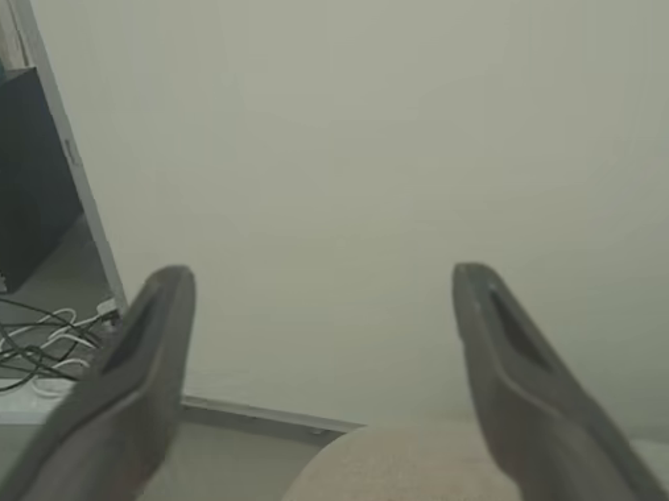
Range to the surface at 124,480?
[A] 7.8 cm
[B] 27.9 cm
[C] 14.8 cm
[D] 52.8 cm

A

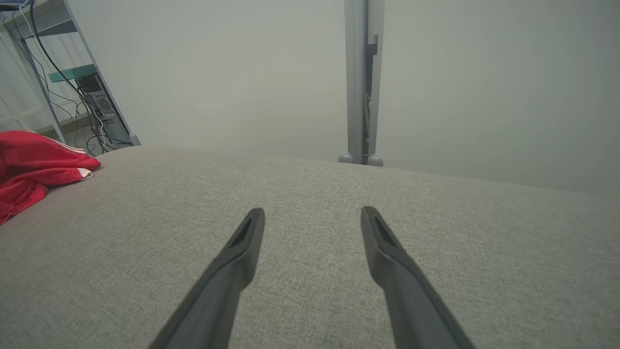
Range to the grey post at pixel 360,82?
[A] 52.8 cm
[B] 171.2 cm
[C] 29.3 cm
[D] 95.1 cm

A

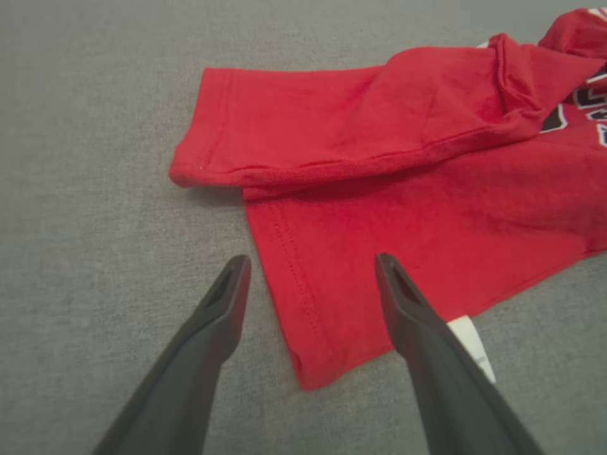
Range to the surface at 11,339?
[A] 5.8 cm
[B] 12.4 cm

B

